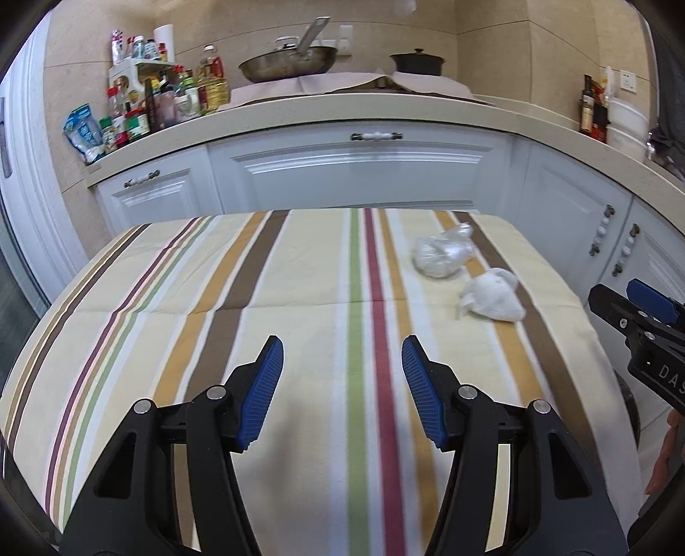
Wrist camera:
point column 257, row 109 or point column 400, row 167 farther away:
Point column 400, row 167
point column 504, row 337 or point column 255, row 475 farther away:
Point column 504, row 337
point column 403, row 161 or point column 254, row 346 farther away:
Point column 403, row 161
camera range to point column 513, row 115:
492 mm
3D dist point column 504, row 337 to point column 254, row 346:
212 mm
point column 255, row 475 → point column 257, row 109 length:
594 mm
